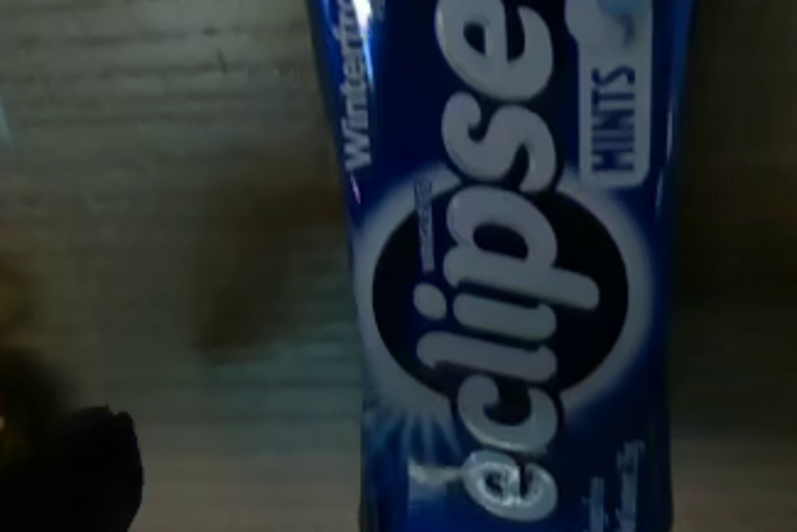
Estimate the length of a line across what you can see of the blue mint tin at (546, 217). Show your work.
Real size ≈ 3.1 cm
Edges: (350, 222), (671, 215)
Size in the image = sqrt((671 - 350)^2 + (222 - 215)^2) = 321 px
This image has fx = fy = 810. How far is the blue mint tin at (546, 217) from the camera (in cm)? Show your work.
Depth = focal length * real size / size in the image = 810 * 3.1 / 321 = 7.8 cm
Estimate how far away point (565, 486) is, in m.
0.087
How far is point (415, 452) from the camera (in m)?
0.086
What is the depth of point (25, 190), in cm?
10.0
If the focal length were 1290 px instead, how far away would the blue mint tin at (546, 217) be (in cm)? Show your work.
Depth = focal length * real size / size in the image = 1290 * 3.1 / 321 = 12.5 cm
